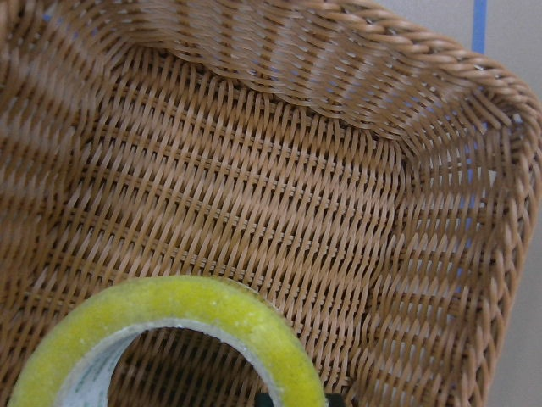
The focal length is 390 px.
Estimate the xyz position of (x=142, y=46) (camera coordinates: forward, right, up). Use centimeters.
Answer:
(20.5, -6.7, 8.3)

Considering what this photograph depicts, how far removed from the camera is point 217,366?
0.205 meters

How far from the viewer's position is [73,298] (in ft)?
0.635

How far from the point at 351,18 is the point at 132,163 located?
12.7cm

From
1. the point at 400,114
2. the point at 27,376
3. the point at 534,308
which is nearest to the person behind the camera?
the point at 27,376

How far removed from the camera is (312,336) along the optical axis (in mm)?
216

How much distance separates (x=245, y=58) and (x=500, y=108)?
0.126 m

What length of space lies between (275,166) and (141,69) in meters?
0.088

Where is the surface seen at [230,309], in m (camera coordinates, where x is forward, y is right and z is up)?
(0.122, -0.013, -0.033)

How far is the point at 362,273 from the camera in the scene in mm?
225

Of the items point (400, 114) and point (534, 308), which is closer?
point (400, 114)

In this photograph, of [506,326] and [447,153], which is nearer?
[506,326]

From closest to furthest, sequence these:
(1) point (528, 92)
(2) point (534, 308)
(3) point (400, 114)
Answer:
(1) point (528, 92) < (3) point (400, 114) < (2) point (534, 308)

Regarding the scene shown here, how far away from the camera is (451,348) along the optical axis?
0.181 meters

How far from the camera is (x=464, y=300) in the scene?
0.606 ft

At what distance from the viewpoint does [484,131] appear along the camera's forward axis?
19.8cm

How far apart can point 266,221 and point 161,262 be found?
2.37 inches

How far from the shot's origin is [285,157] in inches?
8.72

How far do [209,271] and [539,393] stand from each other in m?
0.238

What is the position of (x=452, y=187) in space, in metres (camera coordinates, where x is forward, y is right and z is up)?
(0.209, 0.097, 0.009)

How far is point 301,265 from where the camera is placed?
0.720ft

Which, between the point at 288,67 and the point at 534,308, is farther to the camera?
the point at 534,308

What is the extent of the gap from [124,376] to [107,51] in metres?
0.163
